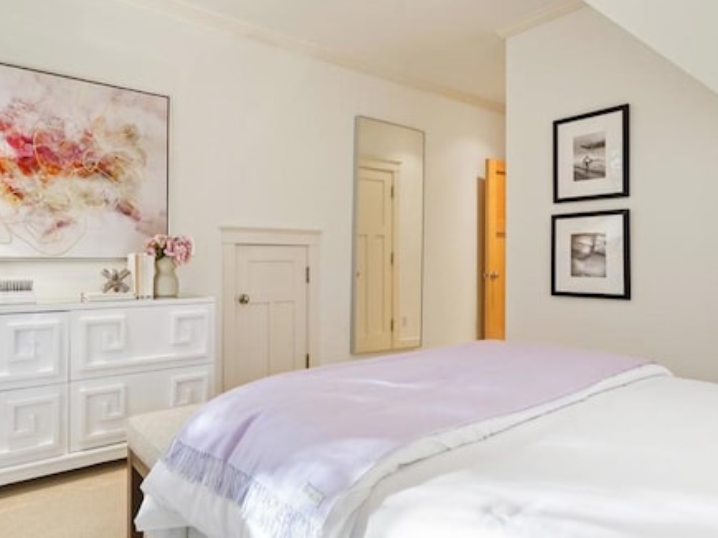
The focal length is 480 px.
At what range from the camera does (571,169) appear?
10.0 ft

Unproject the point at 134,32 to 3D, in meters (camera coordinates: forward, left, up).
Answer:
(2.78, 1.35, 1.42)

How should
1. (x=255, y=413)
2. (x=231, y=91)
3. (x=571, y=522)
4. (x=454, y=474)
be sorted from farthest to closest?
1. (x=231, y=91)
2. (x=255, y=413)
3. (x=454, y=474)
4. (x=571, y=522)

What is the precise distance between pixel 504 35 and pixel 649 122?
1.19 meters

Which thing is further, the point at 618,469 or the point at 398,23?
the point at 398,23

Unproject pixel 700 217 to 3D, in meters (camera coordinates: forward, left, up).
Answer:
(2.57, -1.72, 0.27)

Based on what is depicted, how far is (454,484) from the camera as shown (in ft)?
2.75

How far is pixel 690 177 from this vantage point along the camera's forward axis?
2.59 meters

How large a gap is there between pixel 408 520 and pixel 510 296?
2826 millimetres

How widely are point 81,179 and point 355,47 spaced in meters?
2.13

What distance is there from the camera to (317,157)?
12.1 ft

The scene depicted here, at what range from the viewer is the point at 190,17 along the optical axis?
2.97m

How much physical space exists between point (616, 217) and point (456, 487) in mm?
2503

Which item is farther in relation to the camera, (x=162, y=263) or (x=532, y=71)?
(x=532, y=71)

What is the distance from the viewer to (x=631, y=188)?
9.24ft

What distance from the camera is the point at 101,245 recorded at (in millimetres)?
2643

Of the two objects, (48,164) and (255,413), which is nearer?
(255,413)

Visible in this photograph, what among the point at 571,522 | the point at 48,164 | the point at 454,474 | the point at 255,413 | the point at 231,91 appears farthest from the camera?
the point at 231,91

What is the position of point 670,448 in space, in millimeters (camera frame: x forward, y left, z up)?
(1037, -626, -361)

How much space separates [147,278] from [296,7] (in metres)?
1.90

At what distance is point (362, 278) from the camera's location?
3973 millimetres

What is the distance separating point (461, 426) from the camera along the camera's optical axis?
3.42ft

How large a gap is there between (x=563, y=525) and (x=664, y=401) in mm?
868
